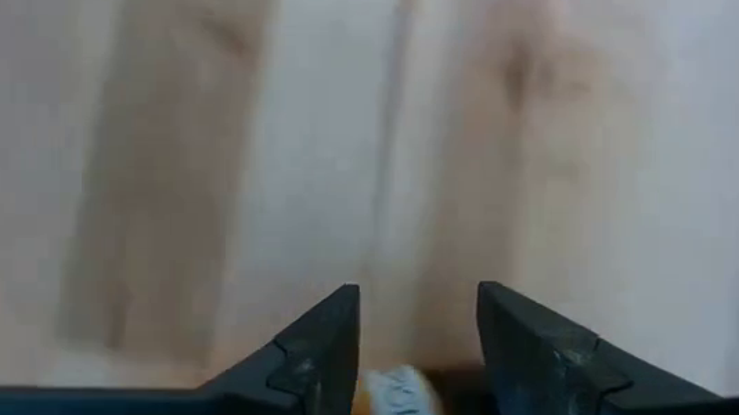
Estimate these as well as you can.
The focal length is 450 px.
In camera coordinates, the surface at column 302, row 209 has a depth of 135 mm.
From the lens, the surface at column 554, row 60 is about 148 mm away.
The direct distance between the surface at column 281, row 287 and the surface at column 554, row 60 works out to 114 mm.
The camera is separated from the surface at column 458, row 249 by 139 mm.
Between the surface at column 173, row 311 and the surface at column 458, row 249, the distance is 87 mm.
The depth at the surface at column 11, row 134 is 128 mm.
